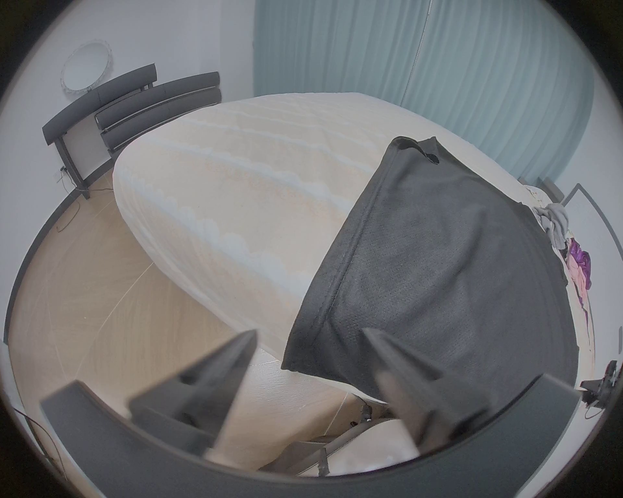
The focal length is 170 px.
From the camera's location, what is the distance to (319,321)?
9.0 cm

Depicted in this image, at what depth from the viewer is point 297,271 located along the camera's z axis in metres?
0.101

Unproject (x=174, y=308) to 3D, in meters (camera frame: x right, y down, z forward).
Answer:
(-0.436, 0.192, 0.429)

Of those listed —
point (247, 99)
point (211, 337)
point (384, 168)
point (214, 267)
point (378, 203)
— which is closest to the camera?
point (214, 267)

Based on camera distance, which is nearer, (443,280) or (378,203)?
(443,280)

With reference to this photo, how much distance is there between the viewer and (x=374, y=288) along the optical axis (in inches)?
3.74

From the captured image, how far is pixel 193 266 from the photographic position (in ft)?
0.442

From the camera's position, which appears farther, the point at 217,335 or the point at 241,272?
the point at 217,335

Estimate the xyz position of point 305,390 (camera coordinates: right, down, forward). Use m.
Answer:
(-0.015, 0.385, 0.375)

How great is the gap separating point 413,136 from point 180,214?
46.5 cm

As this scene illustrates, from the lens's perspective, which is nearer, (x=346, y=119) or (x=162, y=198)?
(x=162, y=198)

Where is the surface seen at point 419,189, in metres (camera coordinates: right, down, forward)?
(0.119, -0.065, 0.159)

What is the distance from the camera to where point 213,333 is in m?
0.413

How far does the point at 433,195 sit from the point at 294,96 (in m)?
0.543

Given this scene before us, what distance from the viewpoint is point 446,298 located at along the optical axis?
0.310 ft

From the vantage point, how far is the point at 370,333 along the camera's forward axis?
3.26 inches

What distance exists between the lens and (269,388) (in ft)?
1.136

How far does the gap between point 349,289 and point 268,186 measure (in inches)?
4.08

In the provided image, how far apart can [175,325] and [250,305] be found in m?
0.514

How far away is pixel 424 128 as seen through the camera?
45.6cm

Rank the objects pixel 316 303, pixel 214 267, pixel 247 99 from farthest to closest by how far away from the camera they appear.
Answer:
pixel 247 99 > pixel 214 267 > pixel 316 303

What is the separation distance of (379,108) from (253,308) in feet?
2.595

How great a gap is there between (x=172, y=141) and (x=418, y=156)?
1.241 feet
